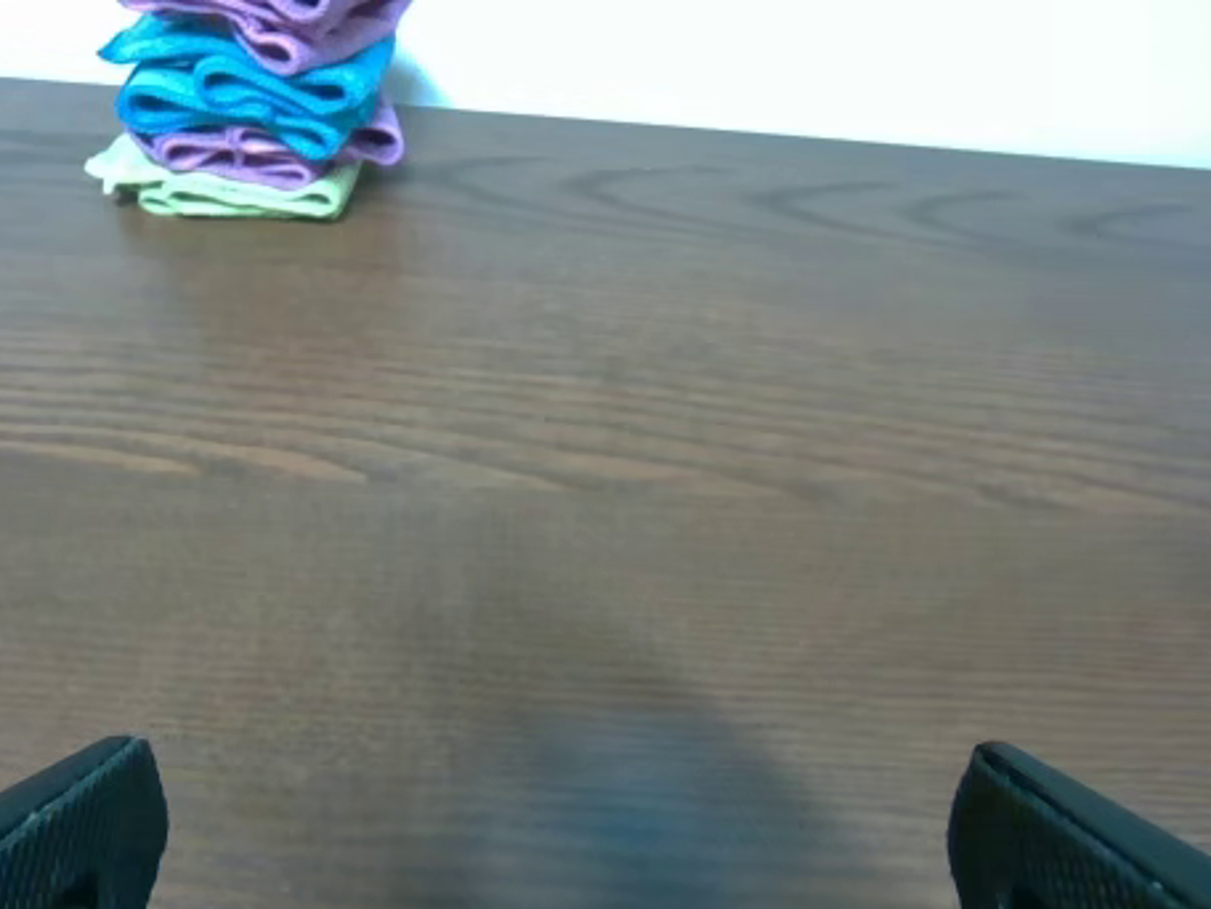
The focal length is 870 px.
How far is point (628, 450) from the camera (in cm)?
34.1
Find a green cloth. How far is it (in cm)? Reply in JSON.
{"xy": [176, 195], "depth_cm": 43.1}
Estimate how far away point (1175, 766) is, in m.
0.26
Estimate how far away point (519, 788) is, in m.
0.24
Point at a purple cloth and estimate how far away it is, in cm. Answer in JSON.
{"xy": [293, 43], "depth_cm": 37.9}
